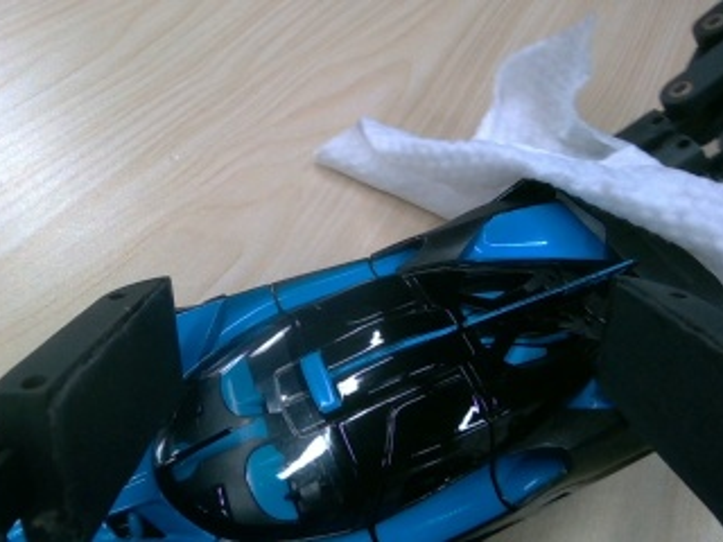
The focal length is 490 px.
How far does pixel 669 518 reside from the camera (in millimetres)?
110

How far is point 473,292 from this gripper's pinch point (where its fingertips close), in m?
0.021

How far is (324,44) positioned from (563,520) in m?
0.207

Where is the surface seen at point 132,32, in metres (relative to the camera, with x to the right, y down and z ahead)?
(-0.107, -0.111, 0.224)

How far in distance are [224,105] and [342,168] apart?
61 millimetres

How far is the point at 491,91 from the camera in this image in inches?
8.25

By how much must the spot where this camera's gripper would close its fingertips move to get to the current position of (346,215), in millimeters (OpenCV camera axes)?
(-10, -26, 46)

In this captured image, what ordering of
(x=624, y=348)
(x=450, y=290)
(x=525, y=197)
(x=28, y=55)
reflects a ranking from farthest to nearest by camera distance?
(x=28, y=55) > (x=525, y=197) > (x=450, y=290) > (x=624, y=348)

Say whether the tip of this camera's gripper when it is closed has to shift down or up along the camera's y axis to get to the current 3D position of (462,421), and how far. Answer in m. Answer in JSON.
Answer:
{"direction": "down", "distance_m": 0.019}

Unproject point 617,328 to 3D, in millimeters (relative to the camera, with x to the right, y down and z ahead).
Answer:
(43, 10, 84)

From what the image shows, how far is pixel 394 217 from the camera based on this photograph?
0.528 feet

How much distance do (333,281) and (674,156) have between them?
0.090 m

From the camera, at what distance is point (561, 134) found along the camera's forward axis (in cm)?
13.9

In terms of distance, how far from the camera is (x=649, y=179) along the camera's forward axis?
0.334 ft

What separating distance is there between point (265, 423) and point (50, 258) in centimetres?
9.7

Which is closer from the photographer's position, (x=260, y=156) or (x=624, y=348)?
(x=624, y=348)

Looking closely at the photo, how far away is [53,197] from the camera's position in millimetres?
158

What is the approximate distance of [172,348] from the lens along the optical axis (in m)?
0.088

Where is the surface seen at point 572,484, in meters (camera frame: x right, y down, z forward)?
(0.039, 0.040, 0.093)

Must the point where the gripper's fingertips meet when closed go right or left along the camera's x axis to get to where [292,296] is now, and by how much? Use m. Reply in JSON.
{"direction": "left", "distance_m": 0.021}

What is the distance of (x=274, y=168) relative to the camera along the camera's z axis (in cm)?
17.2

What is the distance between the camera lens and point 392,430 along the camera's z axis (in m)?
0.085

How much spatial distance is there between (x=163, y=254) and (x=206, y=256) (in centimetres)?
1.3

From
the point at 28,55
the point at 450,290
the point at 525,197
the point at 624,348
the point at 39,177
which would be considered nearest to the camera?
the point at 624,348

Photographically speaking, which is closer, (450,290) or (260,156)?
(450,290)

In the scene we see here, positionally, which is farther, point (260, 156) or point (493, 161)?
point (260, 156)

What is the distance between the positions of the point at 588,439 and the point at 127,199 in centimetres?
14.7
